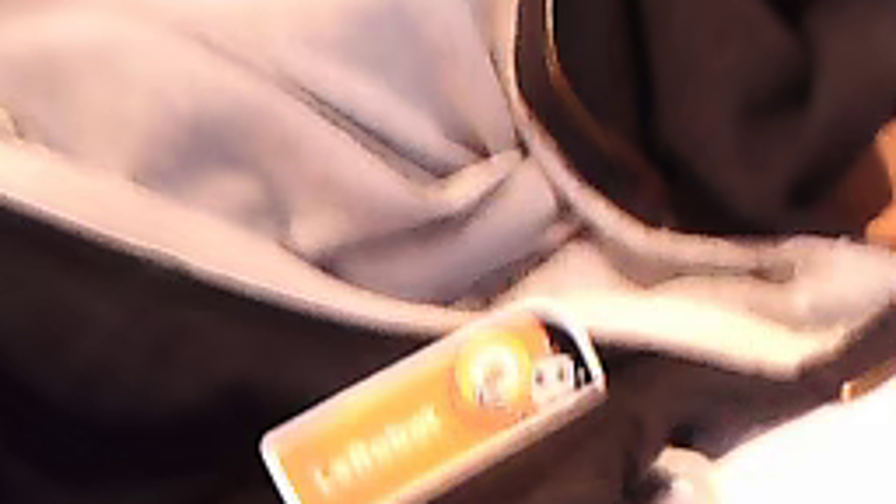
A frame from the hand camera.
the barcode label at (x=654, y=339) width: not found
the orange label at (x=432, y=428) width: 39 mm
